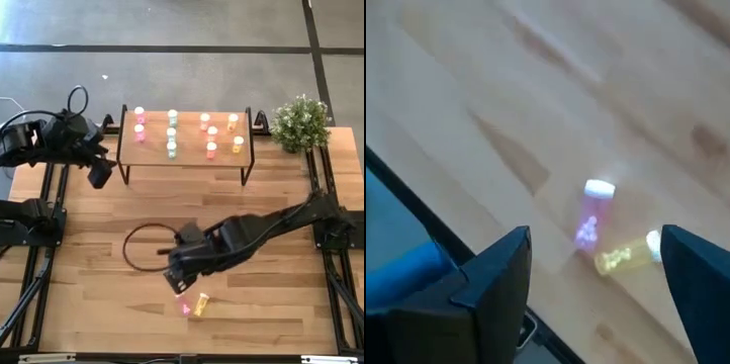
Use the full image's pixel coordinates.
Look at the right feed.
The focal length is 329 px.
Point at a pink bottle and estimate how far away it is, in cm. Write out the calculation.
Position in the image: (590, 214)
Edges: (580, 248), (602, 180)
Size in the image = sqrt((602 - 580)^2 + (248 - 180)^2) = 71 px
True size: about 7.3 cm
Depth = focal length * true size / size in the image = 329 * 7.3 / 71 = 33.8 cm
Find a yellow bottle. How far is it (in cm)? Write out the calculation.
Position in the image: (626, 256)
Edges: (626, 244), (632, 268)
Size in the image = sqrt((632 - 626)^2 + (268 - 244)^2) = 25 px
True size: about 2.5 cm
Depth = focal length * true size / size in the image = 329 * 2.5 / 25 = 32.9 cm
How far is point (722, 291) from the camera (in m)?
0.071
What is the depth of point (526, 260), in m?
0.093
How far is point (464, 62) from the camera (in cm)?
33.8
